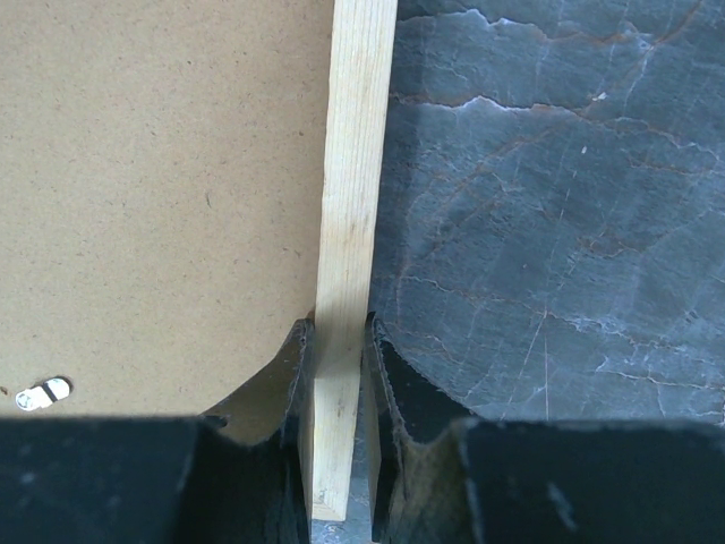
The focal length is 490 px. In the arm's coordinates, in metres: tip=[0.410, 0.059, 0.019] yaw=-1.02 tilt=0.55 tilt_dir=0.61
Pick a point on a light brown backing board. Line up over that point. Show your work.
Light brown backing board: pixel (97, 129)
Where the gripper would land: (342, 328)
Gap right in the picture ≈ -0.070 m
Gap up in the picture ≈ 0.057 m
Picture right, in the arm's axes = (cos(yaw), sin(yaw)) = (cos(-1.02), sin(-1.02)) = (0.523, -0.852)
Picture up, in the arm's axes = (-sin(yaw), cos(yaw)) = (0.852, 0.523)
Move = gap right × picture right + gap up × picture up = -0.070 × (0.523, -0.852) + 0.057 × (0.852, 0.523) = (0.012, 0.089) m
New position = tip + move = (0.410, 0.059) + (0.012, 0.089) = (0.422, 0.148) m
Length of the move = √(0.012² + 0.089²) = 0.090 m
Lined up before the move (within 0.02 m)? 0.090 ≥ 0.02, so no
